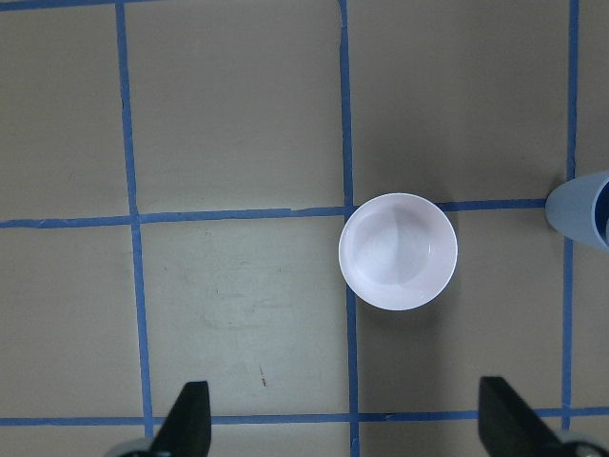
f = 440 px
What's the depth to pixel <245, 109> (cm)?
Around 48.0 cm
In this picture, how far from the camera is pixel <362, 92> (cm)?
Around 47.4 cm
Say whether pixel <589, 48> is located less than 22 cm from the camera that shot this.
Nope
